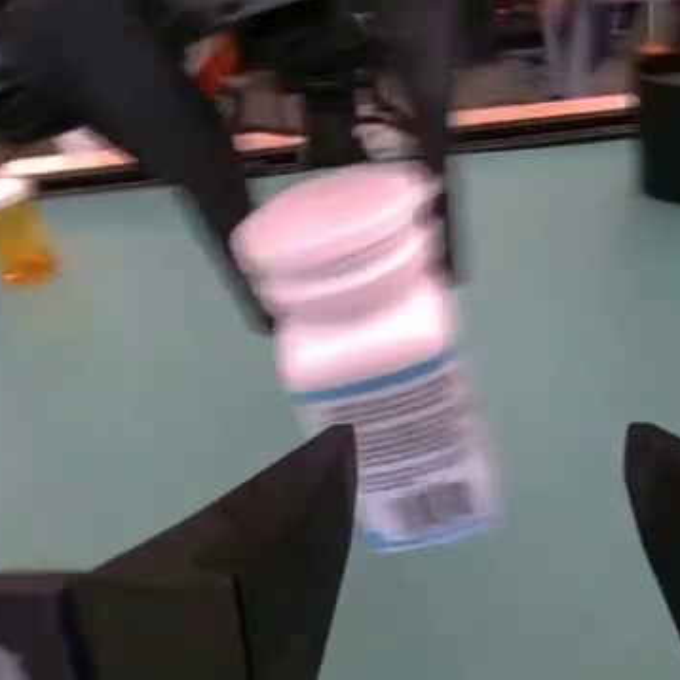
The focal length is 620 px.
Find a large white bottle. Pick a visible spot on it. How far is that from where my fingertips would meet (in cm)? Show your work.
Where the fingertips would meet: pixel (490, 445), depth ≈ 10.9 cm
Large white bottle: pixel (337, 244), depth ≈ 11.2 cm
Forward = object depth - fingertip depth = 11.2 - 10.9 = 0.3 cm
Right of the fingertips ≈ -2.8 cm
Down from the fingertips ≈ -3.6 cm
Total distance = √(forward² + right² + down²) = √(0.3² + (-2.8)² + (-3.6)²) = 4.6 cm
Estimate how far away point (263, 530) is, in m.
0.066
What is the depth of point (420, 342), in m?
0.119
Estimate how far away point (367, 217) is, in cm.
11.5
